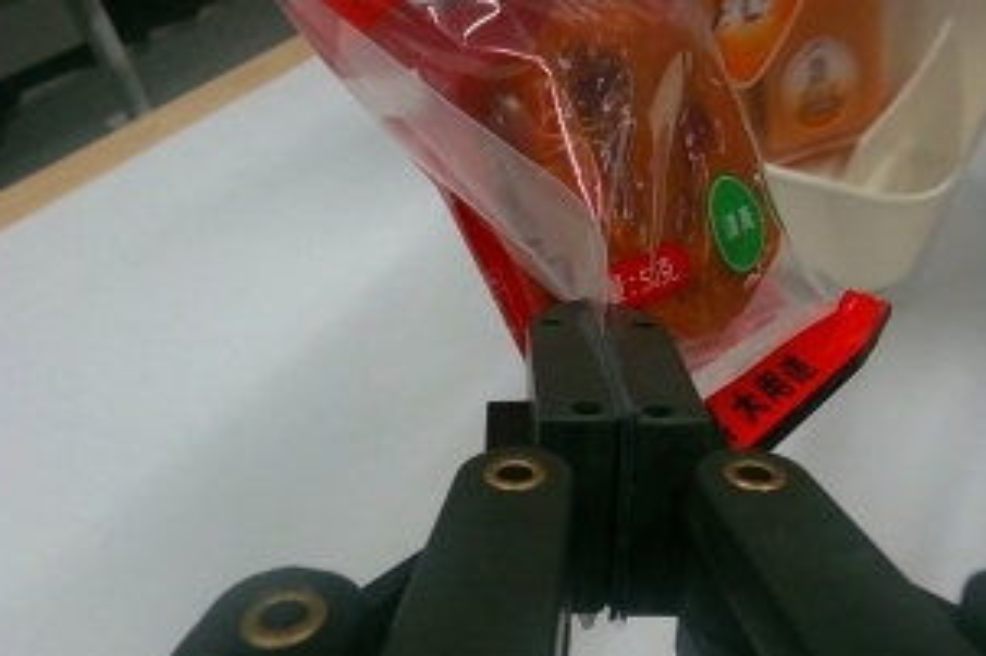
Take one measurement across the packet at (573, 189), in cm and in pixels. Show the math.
Real size ≈ 6.0 cm
Edge pixels: (475, 259), (726, 83)
Apparent size = √((726 − 475)² + (259 − 83)²) = 307 px
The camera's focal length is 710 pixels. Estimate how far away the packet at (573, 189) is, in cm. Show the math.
Depth = focal length × real size / apparent size = 710 × 6.0 / 307 = 13.9 cm
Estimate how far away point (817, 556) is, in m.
0.064
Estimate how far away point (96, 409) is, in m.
0.261
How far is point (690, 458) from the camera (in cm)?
8.7
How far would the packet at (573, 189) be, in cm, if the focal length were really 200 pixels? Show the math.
Depth = focal length × real size / apparent size = 200 × 6.0 / 307 = 3.9 cm
